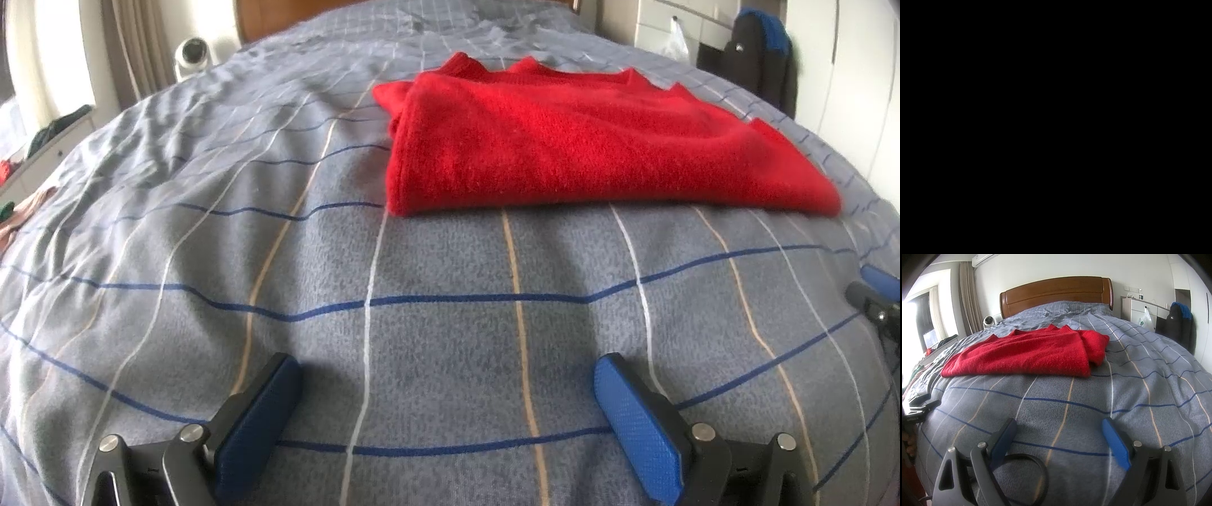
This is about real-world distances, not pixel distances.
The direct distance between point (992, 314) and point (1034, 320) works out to 171.3 cm.
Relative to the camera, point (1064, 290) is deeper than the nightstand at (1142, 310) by 30.5 cm.
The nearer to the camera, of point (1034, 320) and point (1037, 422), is point (1037, 422).
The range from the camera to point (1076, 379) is 13.5 cm.
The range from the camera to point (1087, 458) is 6.7 cm.
